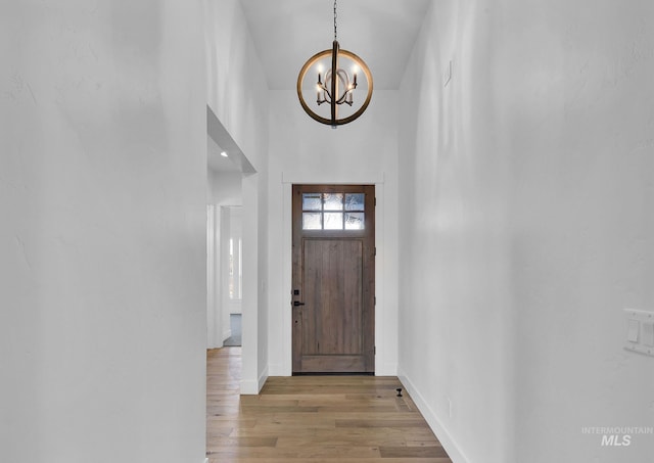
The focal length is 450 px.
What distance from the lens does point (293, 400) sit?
4.32 meters

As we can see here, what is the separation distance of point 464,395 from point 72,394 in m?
2.24

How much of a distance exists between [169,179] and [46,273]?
918mm

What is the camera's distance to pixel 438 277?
3410mm

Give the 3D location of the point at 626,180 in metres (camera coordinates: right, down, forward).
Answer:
(0.86, -0.15, 1.30)

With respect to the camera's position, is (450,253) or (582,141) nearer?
(582,141)

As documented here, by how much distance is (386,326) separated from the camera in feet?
17.5

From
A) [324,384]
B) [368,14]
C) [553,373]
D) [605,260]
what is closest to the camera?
[605,260]

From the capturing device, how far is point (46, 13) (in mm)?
1077

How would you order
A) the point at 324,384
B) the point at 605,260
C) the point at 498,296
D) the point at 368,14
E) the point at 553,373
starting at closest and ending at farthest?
the point at 605,260, the point at 553,373, the point at 498,296, the point at 368,14, the point at 324,384

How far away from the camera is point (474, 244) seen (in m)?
2.60

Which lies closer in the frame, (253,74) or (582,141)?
(582,141)

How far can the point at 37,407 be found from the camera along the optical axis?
3.41 ft

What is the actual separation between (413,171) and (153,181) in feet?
10.3

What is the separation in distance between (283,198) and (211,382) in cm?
222

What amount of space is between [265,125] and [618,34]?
4.12 meters

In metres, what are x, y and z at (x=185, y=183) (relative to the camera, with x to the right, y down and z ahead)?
(-0.68, -0.23, 2.16)

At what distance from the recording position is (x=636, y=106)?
1265 mm

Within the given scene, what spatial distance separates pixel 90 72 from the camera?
1273 mm

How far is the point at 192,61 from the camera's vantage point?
2.30 metres

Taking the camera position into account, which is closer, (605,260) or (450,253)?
(605,260)

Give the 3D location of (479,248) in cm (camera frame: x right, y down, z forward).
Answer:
(85, 10, 251)

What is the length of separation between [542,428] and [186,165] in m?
1.92
